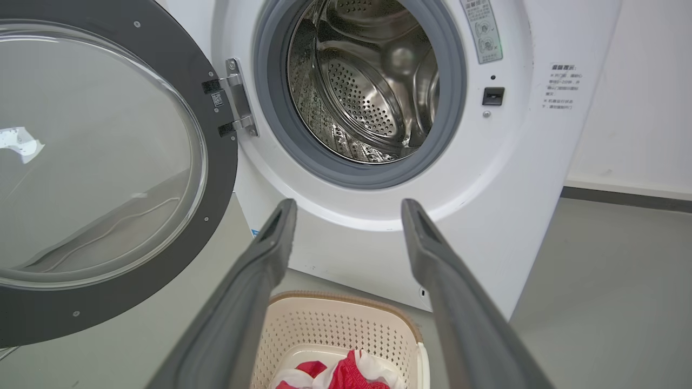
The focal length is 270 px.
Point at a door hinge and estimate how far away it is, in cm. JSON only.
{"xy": [244, 120], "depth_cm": 49.7}
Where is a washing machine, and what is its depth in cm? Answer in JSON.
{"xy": [349, 106], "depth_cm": 81.0}
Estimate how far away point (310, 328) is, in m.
0.541
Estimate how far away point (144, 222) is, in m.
0.426
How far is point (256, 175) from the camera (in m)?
0.566
